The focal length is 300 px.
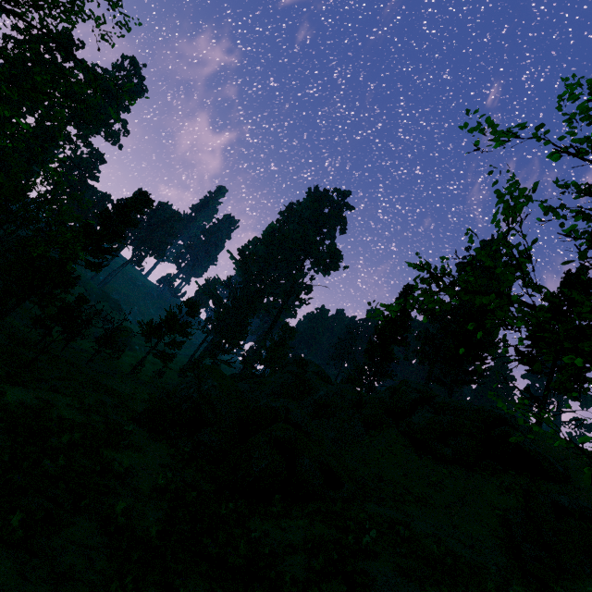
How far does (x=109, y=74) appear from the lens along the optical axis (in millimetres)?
70250

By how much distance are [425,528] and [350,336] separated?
2630 inches

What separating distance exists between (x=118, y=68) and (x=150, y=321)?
69.2 m

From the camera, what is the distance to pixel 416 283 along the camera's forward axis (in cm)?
543

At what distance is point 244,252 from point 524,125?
252ft

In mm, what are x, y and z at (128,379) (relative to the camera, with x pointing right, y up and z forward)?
(-18239, -9094, 32156)

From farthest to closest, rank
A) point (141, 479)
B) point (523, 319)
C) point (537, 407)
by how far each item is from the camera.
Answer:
point (141, 479) > point (537, 407) > point (523, 319)

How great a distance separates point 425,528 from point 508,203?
14609mm

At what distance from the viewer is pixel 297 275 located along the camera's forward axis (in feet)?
221

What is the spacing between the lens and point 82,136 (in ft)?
224

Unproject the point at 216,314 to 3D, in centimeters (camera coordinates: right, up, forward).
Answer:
(-1793, -430, 6712)

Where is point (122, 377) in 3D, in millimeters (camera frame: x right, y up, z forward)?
(-18613, -8785, 31766)

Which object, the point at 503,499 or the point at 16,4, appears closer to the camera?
the point at 16,4

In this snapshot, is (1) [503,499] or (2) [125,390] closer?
(1) [503,499]

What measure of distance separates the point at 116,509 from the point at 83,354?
154 ft

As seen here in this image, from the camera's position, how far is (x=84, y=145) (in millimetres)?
68750

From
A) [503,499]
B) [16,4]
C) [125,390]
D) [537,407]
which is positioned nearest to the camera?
[537,407]

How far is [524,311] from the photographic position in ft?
11.0

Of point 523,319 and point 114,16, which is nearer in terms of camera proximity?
point 523,319

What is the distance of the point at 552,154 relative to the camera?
124 inches

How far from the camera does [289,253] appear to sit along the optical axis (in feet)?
240

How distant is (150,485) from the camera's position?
34.0 feet

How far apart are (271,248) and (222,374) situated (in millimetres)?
55710
